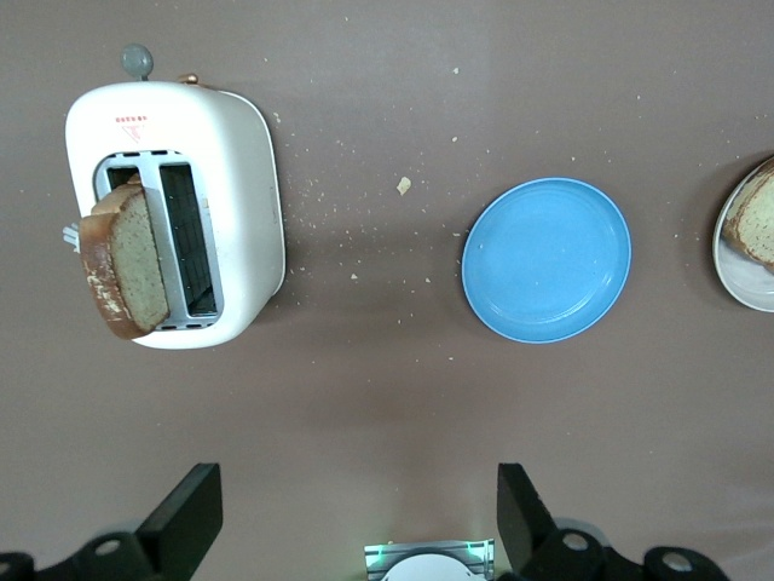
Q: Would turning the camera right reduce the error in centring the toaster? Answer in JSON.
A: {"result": "no"}
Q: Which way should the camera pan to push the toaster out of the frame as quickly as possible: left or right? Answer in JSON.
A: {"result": "right"}
